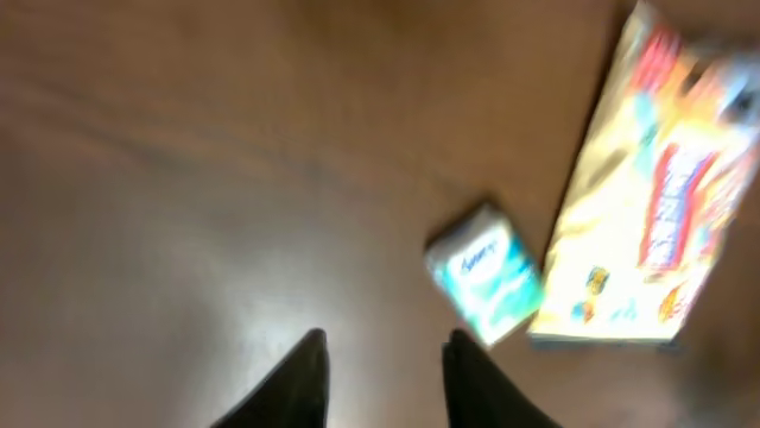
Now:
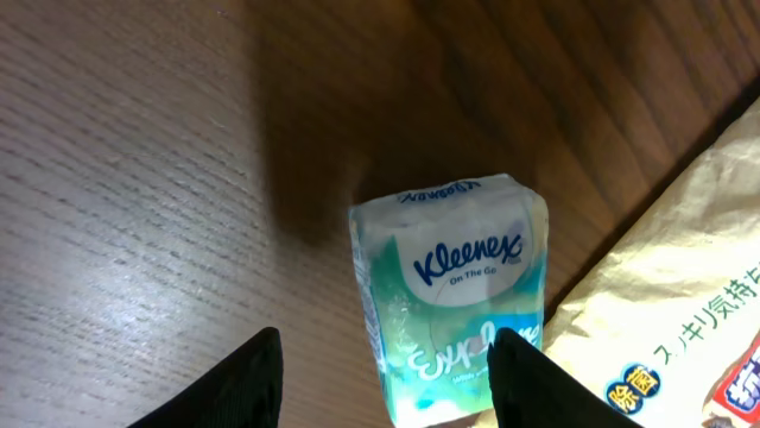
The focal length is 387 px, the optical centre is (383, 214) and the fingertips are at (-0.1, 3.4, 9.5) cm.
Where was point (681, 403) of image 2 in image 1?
[626, 277]
